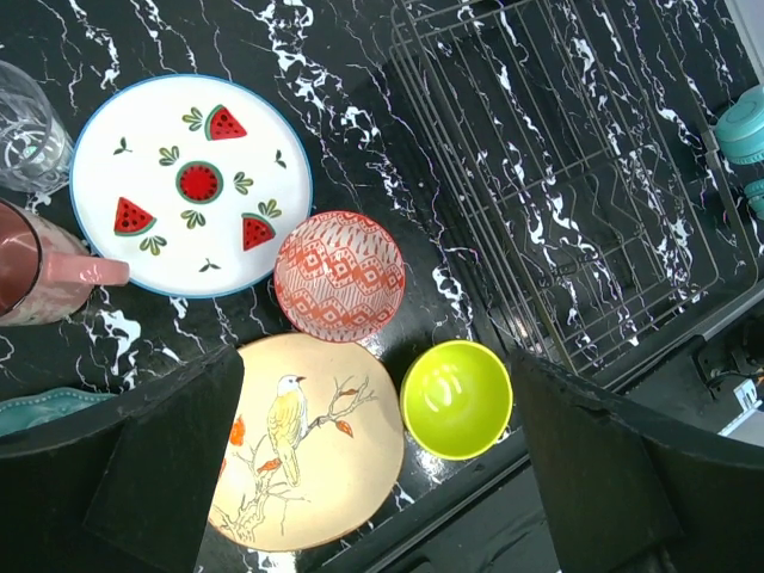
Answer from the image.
TCP to the pink mug at pixel 49,273 along tool axis: 12.2 cm
gripper tip distance to the teal plate at pixel 25,412: 37.1 cm
the patterned bowl at pixel 340,273 forward separation from fingertips along the approach axis: 20.8 cm
